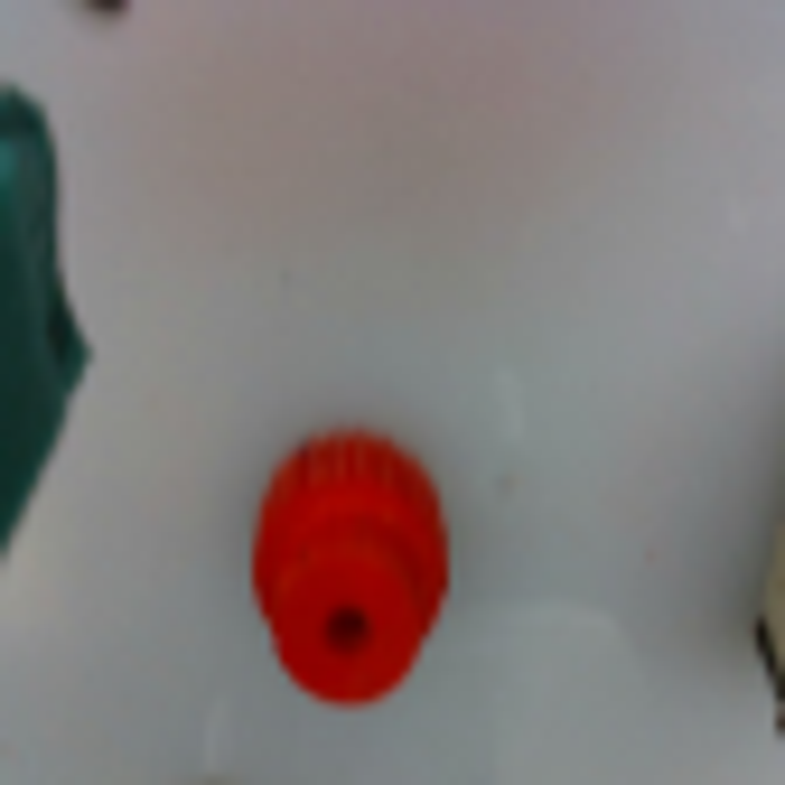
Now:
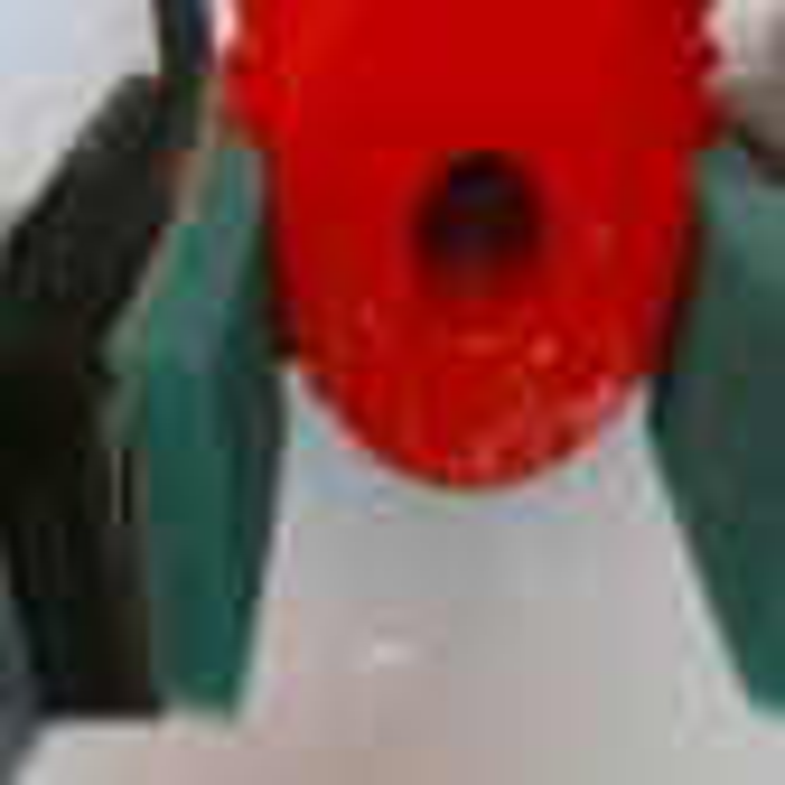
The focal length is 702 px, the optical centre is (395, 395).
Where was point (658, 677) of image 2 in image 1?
out of view
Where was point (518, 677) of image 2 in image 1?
out of view
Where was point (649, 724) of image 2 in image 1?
out of view
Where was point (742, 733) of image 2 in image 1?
out of view
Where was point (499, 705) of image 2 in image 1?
out of view
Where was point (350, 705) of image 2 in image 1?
out of view
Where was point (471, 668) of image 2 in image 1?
out of view
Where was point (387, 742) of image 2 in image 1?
out of view
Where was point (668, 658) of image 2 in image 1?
out of view
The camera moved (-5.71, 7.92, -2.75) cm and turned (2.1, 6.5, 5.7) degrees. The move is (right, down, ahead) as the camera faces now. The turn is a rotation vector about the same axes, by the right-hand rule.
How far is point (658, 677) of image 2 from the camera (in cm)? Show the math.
Match in image 1: out of view, so can't triangulate
Estimated depth ≈ 37.6 cm
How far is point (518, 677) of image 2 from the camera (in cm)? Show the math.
Match in image 1: out of view, so can't triangulate
Estimated depth ≈ 37.2 cm
